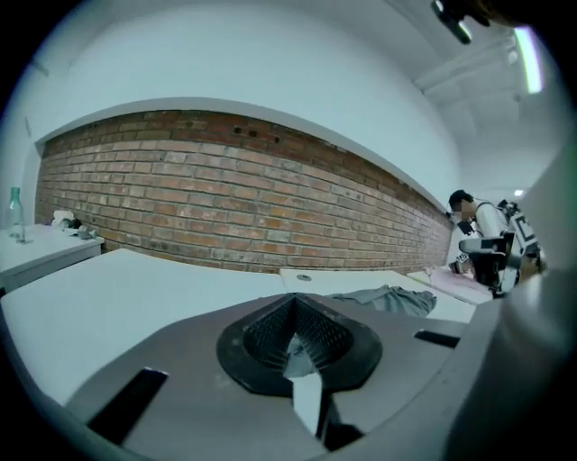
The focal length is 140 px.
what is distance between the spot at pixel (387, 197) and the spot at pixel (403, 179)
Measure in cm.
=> That's roughly 18.7 centimeters.
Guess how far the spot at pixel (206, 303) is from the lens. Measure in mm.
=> Depth: 300 millimeters.
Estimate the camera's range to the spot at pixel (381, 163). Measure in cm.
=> Its depth is about 68.2 centimeters.
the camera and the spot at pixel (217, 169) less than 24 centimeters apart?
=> No.
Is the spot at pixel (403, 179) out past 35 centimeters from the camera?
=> Yes.
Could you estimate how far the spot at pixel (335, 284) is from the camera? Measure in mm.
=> That's 533 millimeters.
